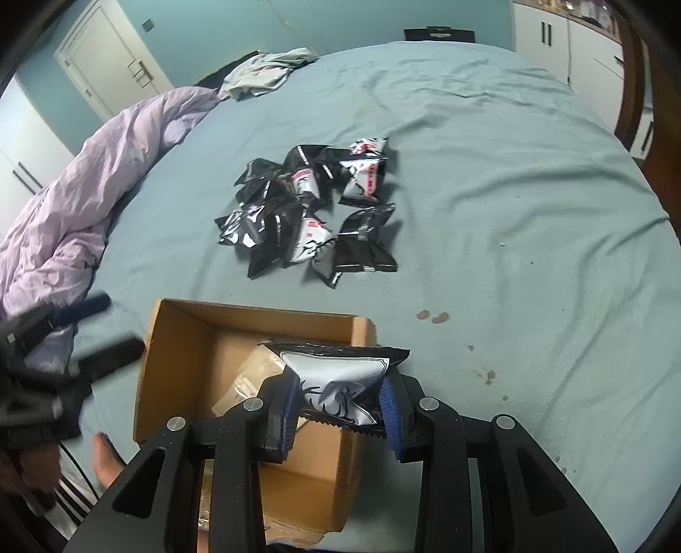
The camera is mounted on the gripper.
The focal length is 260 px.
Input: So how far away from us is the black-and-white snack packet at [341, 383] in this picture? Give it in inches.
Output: 3.6 inches
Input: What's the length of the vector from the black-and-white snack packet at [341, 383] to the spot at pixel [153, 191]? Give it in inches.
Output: 24.4 inches
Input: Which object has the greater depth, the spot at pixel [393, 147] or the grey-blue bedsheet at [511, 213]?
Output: the spot at pixel [393, 147]
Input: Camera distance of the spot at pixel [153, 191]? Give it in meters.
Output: 0.459 meters
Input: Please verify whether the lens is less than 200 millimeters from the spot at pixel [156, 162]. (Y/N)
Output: N
